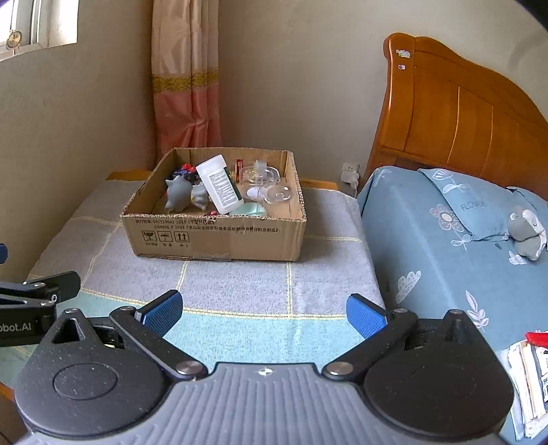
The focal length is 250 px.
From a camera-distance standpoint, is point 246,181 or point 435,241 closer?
point 246,181

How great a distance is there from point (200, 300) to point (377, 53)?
1151 mm

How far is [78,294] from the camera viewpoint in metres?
0.284

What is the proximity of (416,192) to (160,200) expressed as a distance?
2.775ft

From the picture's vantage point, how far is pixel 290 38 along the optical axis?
0.826 m

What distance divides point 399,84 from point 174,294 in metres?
1.080

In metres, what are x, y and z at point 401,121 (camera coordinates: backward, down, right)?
(-0.847, -0.455, 0.548)

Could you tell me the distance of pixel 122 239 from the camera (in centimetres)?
37.6

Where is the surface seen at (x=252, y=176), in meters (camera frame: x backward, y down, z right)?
(-0.468, -0.108, -0.024)

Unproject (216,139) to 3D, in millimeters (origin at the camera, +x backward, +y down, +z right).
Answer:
(-935, -370, -190)

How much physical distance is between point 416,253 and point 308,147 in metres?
0.732

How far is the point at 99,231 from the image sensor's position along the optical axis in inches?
15.02

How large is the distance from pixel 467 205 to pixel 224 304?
87.1cm

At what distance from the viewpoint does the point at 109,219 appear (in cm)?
40.8

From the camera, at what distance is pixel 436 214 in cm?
72.1

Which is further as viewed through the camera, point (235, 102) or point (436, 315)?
point (235, 102)

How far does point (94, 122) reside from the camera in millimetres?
497

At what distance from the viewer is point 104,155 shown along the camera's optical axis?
0.578 metres

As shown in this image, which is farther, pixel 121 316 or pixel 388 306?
pixel 388 306

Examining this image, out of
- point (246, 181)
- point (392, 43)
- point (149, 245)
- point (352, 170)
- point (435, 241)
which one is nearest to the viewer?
point (149, 245)

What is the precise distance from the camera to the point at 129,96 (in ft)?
2.058

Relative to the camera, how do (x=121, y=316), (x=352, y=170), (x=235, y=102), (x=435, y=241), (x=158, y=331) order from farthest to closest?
(x=352, y=170), (x=235, y=102), (x=435, y=241), (x=158, y=331), (x=121, y=316)

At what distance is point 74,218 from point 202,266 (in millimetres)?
299
